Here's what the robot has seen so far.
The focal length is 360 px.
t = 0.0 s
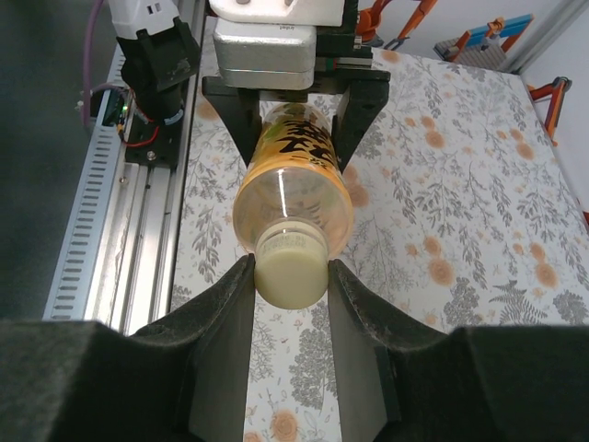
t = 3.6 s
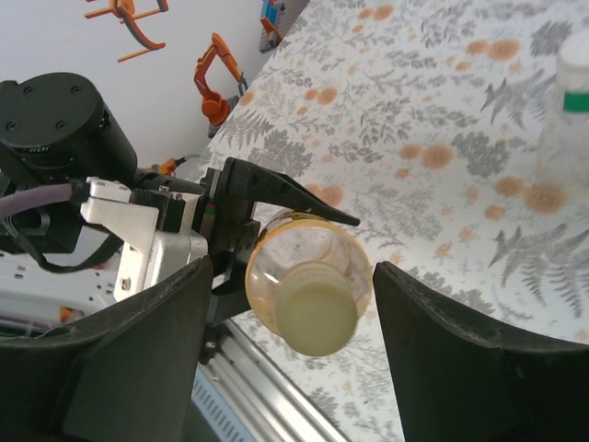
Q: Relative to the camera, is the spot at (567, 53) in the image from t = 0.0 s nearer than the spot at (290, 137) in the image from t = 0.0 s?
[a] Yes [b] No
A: [b]
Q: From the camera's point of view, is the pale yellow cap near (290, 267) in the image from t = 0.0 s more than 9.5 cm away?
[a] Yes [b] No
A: [a]
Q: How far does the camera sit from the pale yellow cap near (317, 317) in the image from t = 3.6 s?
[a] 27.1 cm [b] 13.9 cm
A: [b]
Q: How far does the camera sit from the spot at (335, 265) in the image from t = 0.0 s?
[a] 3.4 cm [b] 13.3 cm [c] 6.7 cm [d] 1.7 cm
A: [b]
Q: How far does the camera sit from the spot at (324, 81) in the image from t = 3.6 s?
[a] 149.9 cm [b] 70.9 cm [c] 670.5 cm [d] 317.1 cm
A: [b]
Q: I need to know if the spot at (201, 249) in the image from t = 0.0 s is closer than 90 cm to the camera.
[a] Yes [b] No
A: [a]
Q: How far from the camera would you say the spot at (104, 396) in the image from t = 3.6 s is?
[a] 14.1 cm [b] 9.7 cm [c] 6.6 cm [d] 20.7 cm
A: [c]
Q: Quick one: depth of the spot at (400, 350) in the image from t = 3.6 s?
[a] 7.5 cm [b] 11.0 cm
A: [b]
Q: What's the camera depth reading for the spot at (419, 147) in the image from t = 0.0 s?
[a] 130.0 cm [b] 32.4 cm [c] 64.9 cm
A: [c]
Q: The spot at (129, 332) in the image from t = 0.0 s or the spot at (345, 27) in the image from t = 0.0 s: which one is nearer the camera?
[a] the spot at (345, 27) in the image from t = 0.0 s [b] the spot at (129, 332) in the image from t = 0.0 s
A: [a]
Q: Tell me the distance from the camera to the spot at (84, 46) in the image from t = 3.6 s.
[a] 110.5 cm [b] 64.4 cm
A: [b]
